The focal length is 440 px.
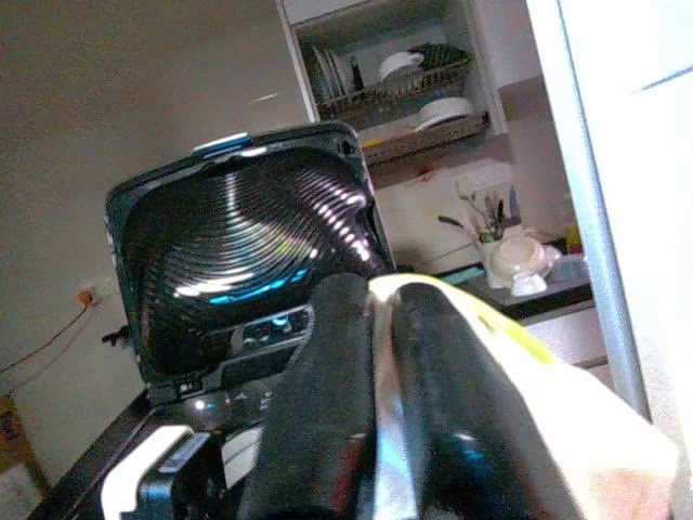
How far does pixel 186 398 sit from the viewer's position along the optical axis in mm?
762

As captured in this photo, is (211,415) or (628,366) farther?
(211,415)

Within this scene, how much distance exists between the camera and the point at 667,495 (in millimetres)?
77

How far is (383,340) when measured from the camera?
0.289 feet

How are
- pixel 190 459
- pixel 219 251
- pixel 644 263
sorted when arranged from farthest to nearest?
pixel 219 251 > pixel 644 263 > pixel 190 459

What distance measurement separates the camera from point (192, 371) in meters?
0.76

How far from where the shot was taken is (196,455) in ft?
0.61

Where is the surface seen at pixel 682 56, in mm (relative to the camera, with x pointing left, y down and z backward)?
(-185, -108, -239)

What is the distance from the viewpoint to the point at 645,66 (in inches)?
10.17

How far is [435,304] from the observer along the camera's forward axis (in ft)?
0.28

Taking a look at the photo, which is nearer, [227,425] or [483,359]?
[483,359]

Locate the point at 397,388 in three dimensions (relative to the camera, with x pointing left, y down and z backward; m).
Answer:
(-0.009, 0.023, -0.076)

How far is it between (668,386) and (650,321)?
0.05 meters

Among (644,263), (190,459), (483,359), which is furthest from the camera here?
(644,263)

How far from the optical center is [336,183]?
74.6cm

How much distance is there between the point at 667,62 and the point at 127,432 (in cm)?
78.6

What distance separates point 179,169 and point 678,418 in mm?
716

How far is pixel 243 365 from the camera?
2.527 ft

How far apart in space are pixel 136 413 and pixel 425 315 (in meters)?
0.79

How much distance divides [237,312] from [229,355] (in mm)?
86

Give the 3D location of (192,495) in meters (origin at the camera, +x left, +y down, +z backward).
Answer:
(0.061, 0.096, -0.174)

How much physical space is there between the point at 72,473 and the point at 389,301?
674mm

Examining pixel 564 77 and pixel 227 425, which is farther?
pixel 227 425
